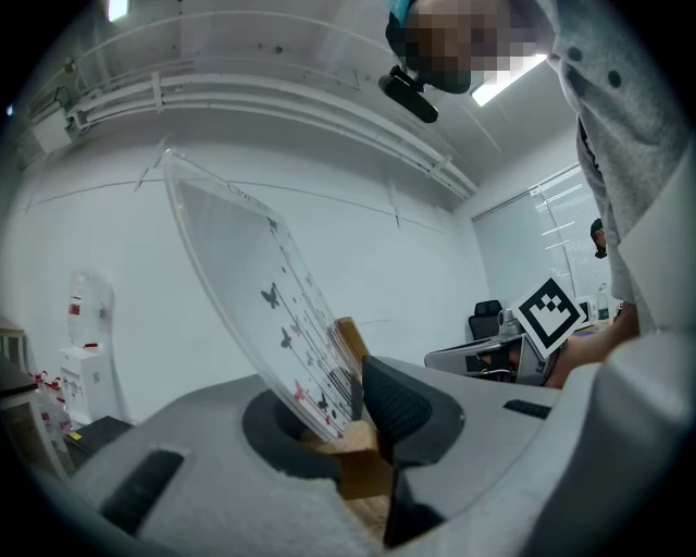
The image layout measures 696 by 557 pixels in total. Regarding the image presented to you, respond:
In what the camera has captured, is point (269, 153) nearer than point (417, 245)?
Yes

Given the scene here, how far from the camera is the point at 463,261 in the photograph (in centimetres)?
219.3

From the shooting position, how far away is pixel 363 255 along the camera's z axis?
4.704 feet

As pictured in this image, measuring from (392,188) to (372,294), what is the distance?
1424 mm

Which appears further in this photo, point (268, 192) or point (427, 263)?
point (427, 263)

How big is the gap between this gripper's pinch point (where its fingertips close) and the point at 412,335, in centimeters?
153.4

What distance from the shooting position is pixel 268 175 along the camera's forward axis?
1.244 m

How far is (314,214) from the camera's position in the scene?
1.333 metres

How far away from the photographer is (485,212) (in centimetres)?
189.9

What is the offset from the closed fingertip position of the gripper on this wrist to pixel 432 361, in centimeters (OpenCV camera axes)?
(10.5, 6.1, 8.1)

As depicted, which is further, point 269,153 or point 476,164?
point 476,164

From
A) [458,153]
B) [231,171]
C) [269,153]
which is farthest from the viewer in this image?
[458,153]

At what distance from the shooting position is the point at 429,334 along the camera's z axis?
152.6 centimetres

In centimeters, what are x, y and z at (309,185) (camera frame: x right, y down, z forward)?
(-35.7, -84.9, 139.9)

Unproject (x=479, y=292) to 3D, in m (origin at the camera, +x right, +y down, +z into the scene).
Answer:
(1.837, 0.220, 1.939)

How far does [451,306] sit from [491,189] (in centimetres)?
184.2

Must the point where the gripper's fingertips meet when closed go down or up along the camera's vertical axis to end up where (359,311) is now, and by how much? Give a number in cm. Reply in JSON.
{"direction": "down", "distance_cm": 22.4}

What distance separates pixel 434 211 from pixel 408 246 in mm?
1073

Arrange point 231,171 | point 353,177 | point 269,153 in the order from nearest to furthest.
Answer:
point 231,171 → point 269,153 → point 353,177

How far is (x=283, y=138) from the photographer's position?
143.8 centimetres

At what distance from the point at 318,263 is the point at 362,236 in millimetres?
520

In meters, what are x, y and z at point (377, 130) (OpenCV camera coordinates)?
(0.305, -1.483, 1.323)

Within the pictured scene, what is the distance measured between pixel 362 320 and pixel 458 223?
2327 millimetres

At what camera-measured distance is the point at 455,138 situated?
202.1 cm

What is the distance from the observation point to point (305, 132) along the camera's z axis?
160.4cm

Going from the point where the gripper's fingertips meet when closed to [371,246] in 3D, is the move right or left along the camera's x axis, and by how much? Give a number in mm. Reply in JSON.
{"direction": "right", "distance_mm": 212}

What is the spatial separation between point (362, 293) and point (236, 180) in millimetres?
1430
